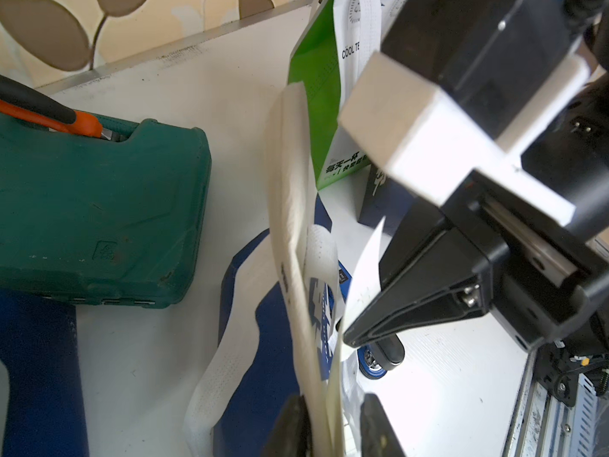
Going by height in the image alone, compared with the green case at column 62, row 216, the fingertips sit lower.
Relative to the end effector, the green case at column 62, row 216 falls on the left.
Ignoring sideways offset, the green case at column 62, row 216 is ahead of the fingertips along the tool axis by 17.3 cm.
